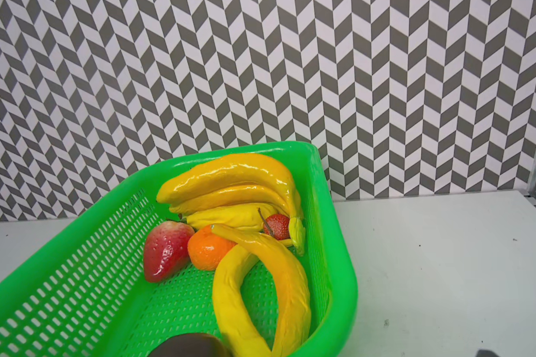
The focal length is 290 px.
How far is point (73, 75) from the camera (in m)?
0.457
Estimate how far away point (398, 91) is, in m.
0.412
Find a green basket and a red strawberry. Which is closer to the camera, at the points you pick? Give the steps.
Green basket: at (54, 341), depth ≈ 23.9 cm
Red strawberry: at (166, 242), depth ≈ 33.7 cm
Comparison: 23.9 < 33.7
Closer: green basket
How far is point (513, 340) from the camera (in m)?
0.249
